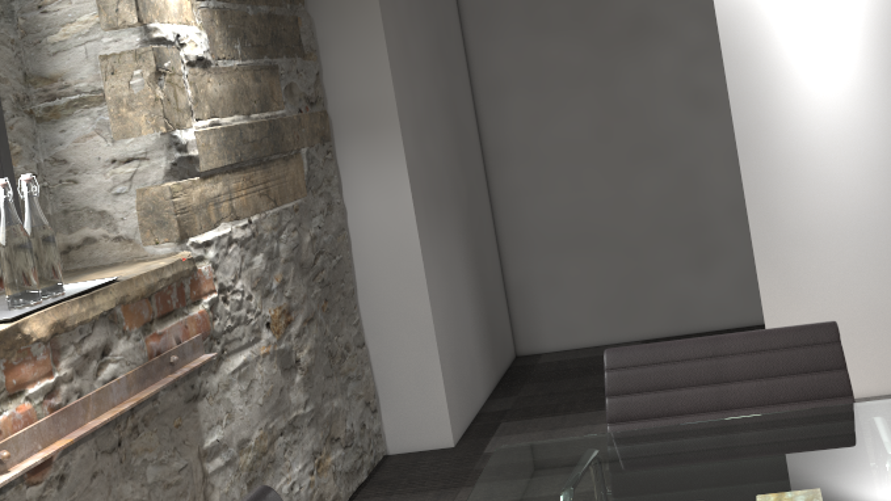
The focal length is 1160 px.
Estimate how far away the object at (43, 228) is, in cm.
276.6
